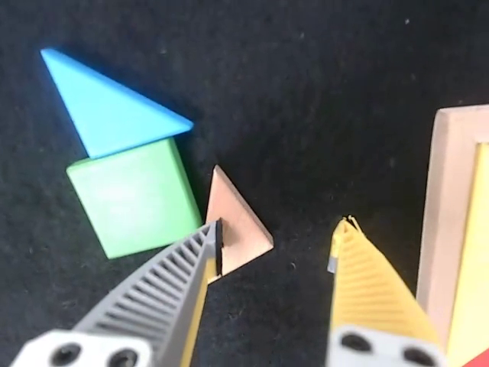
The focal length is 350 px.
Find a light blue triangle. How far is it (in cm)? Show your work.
Location: (107, 111)
Endpoints: (85, 147), (119, 83)
Apparent span = √((119 - 85)² + (147 - 83)²) = 72 px
Physical span ≈ 2.2 cm
Depth = focal length × physical span / apparent span = 350 × 2.2 / 72 = 10.7 cm
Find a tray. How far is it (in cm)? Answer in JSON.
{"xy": [444, 228], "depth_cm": 11.9}
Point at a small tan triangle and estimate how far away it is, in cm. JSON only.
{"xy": [238, 226], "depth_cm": 12.2}
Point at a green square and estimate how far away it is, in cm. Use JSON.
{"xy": [130, 196], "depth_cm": 11.2}
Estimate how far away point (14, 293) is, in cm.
13.6
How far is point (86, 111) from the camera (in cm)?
10.4
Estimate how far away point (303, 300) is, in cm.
13.6
